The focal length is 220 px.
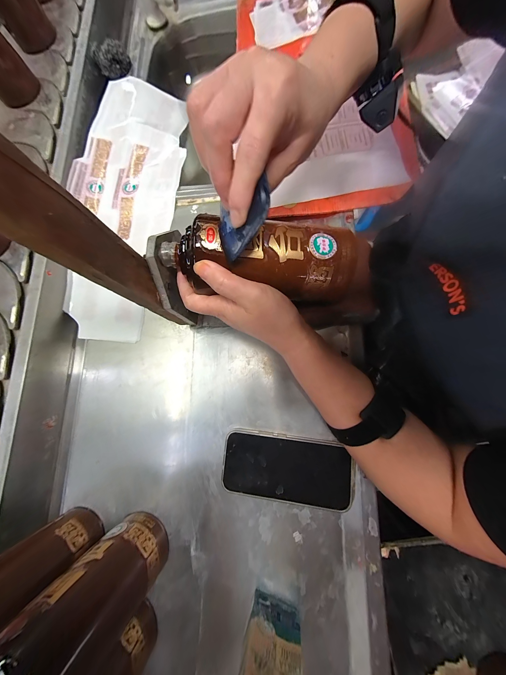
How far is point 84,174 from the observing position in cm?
39.1

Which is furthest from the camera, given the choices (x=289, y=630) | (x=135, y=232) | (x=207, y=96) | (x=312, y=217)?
(x=135, y=232)

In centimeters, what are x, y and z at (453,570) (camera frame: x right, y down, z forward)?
(30.7, 35.6, 34.0)

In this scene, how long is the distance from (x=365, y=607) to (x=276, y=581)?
100mm

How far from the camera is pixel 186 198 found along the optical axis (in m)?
0.377

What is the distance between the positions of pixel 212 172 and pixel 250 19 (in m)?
0.569

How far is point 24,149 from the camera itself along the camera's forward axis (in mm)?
404

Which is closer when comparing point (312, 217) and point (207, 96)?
point (207, 96)

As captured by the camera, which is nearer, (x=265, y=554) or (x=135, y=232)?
(x=265, y=554)

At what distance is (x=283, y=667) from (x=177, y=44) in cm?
100.1

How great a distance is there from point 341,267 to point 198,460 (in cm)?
29.8

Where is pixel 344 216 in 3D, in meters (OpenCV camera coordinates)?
(0.137, -0.182, 0.334)

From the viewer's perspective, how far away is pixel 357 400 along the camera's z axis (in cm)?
21.6

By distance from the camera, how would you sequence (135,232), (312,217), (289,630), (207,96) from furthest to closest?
(135,232) > (312,217) > (289,630) > (207,96)

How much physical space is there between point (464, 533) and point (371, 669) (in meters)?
0.197

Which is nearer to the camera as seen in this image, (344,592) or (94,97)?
(344,592)

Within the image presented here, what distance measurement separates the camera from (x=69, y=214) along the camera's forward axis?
0.142m

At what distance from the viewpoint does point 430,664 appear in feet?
1.058

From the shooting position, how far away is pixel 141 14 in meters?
0.464

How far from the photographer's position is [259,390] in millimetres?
312

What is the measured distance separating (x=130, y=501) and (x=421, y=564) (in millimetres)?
451

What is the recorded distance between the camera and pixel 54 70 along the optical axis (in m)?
0.425

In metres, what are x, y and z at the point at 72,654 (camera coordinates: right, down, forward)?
(-0.140, 0.247, 0.173)
